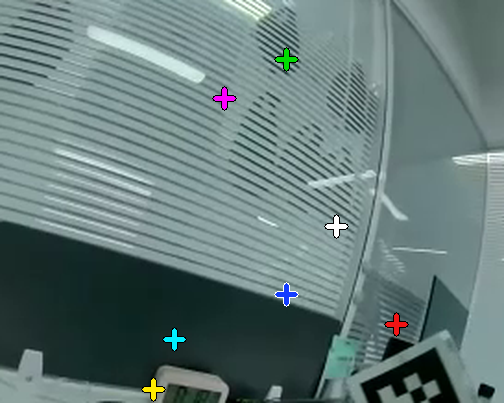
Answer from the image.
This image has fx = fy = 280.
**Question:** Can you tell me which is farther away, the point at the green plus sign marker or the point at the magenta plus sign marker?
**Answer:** the point at the green plus sign marker

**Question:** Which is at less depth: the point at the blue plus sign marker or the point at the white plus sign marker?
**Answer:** the point at the blue plus sign marker

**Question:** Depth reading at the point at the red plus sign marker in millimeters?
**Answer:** approx. 949 millimeters

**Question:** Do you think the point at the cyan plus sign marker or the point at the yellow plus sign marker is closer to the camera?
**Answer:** the point at the yellow plus sign marker

